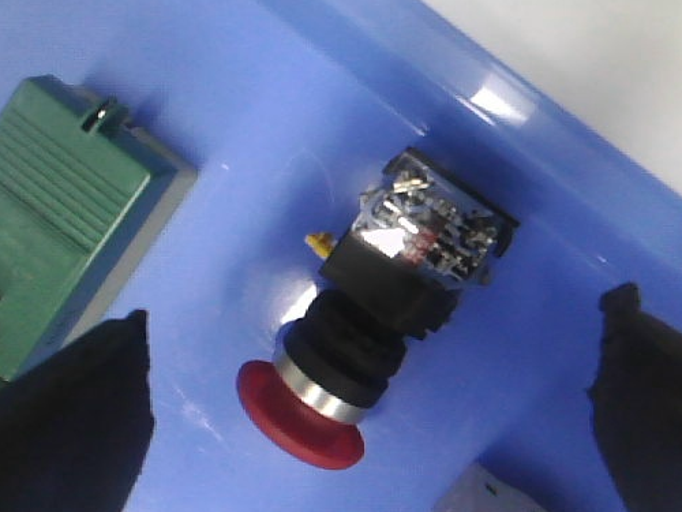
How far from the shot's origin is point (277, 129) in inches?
7.53

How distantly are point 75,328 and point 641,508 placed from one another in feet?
0.516

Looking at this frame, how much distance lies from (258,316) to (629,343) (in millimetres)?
122

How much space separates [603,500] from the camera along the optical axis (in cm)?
18.9

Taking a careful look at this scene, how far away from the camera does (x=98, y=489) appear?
9.5cm

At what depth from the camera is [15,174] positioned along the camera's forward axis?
0.575 feet

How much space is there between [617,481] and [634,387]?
1.6 cm

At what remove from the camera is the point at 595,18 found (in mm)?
175

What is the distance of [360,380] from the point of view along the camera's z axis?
0.166 m

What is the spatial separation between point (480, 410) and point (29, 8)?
0.583 ft

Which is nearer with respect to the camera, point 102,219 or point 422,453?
point 102,219

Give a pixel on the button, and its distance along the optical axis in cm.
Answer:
(364, 316), 16.7 cm

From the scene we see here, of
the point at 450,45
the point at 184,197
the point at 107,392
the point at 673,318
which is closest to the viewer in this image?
the point at 107,392

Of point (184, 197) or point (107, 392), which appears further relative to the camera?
point (184, 197)

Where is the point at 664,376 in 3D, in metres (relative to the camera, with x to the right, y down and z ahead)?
(0.044, 0.016, 0.090)

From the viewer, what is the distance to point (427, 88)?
0.162 meters

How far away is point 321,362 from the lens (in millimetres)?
165

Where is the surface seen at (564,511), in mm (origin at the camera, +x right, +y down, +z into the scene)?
(62, 71, 191)
